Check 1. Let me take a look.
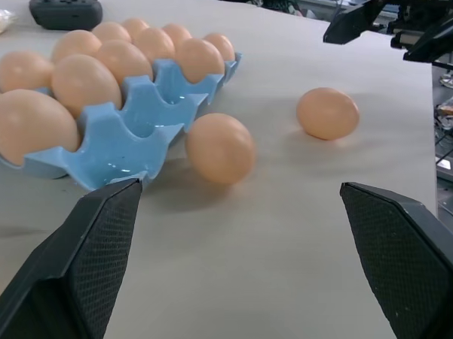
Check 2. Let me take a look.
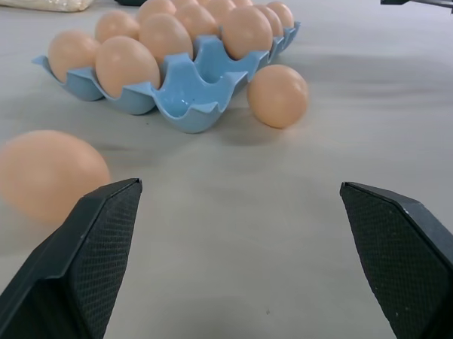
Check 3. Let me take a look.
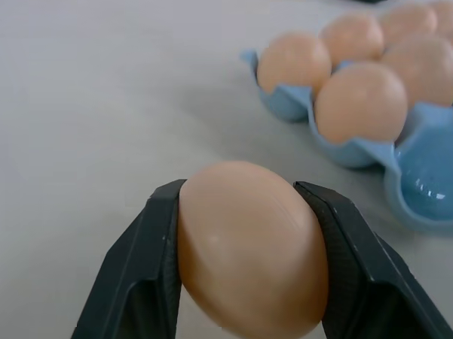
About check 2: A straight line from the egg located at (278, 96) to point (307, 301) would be 130 mm long.
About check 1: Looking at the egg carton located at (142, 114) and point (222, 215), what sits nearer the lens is point (222, 215).
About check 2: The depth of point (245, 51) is 245 mm.
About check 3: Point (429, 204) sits 129 mm from the camera.
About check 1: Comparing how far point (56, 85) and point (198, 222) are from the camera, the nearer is point (198, 222).
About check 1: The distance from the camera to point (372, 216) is 85 mm.
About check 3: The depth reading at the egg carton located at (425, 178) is 134 mm.
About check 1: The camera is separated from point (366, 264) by 88 mm.
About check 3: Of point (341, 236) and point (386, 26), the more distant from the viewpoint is point (386, 26).
